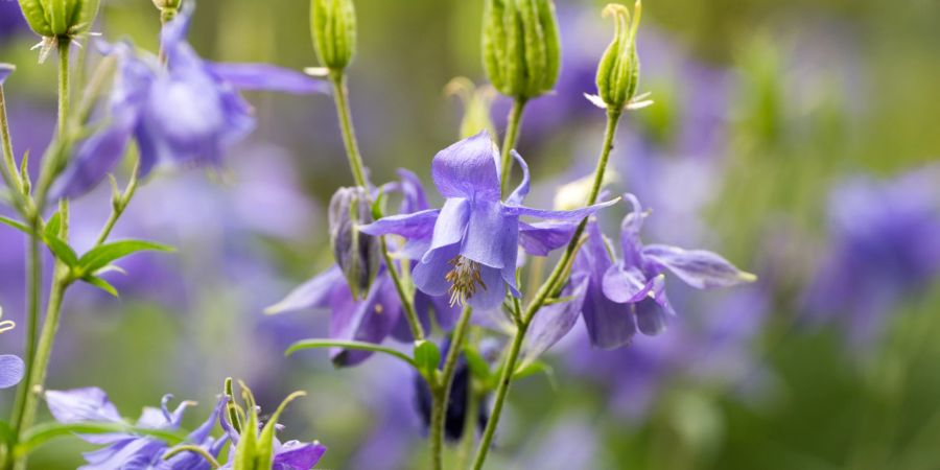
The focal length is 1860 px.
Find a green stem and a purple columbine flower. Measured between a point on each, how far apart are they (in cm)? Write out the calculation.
Green stem: at (363, 183), depth ~ 34.1 cm
Purple columbine flower: at (174, 109), depth ~ 31.3 cm
Gap across the image ~ 3.2 cm
Depth gap = 34.1 - 31.3 = 2.8 cm
Straight-line distance = sqrt(gap across the image**2 + depth gap**2) = sqrt(3.2**2 + 2.8**2) = 4.3 cm
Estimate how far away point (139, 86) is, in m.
0.322
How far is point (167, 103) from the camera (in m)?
0.314
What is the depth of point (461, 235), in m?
0.306
